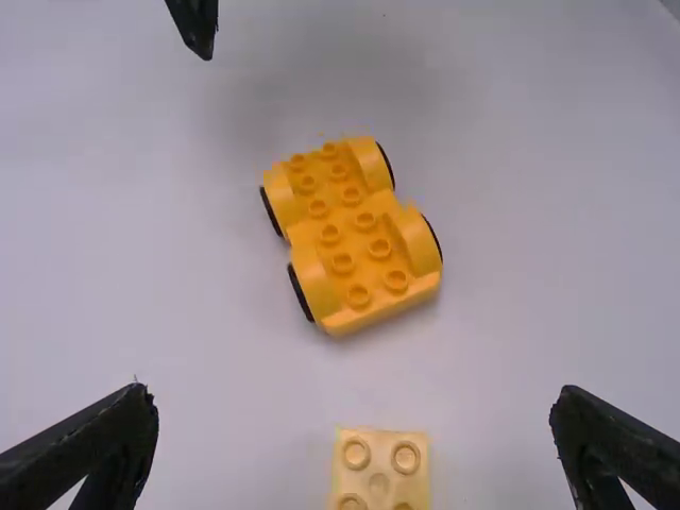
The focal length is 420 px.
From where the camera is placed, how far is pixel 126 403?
0.276ft

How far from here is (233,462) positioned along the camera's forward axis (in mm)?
163

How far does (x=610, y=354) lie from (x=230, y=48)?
1.047 ft

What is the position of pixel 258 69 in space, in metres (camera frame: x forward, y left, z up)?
(0.297, 0.065, 0.136)

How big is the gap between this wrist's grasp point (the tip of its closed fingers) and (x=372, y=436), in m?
0.053

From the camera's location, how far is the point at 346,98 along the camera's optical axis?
0.266 m

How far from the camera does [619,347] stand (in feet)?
0.538

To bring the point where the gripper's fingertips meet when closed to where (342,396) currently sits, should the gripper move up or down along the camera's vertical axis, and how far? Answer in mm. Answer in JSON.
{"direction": "down", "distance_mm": 22}

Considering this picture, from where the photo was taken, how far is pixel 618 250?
0.609 feet

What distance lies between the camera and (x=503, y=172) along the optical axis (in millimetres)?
217

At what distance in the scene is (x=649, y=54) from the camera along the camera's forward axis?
0.246 meters

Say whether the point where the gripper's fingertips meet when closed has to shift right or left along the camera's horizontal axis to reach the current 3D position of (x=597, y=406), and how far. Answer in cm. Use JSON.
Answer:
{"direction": "right", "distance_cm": 4.8}

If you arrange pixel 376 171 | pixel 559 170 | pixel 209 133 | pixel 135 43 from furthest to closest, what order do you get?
pixel 135 43, pixel 209 133, pixel 559 170, pixel 376 171

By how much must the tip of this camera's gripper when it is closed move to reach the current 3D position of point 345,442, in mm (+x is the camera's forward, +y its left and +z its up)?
(45, 2, -28)

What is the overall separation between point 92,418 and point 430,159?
19.8 centimetres

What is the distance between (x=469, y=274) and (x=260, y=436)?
0.373 ft

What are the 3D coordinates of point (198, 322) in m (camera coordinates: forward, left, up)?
(0.198, 0.072, -0.030)

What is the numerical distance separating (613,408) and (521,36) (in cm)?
27.0

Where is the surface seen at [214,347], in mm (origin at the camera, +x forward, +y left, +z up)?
(190, 62, -41)

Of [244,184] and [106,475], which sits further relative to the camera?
[244,184]

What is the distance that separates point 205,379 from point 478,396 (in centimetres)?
11.6

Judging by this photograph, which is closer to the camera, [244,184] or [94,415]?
[94,415]

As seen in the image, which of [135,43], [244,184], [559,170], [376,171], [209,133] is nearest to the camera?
[376,171]

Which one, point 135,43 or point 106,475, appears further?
point 135,43

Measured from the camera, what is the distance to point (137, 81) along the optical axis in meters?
0.313

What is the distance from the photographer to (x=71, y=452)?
68mm

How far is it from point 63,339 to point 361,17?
291 mm
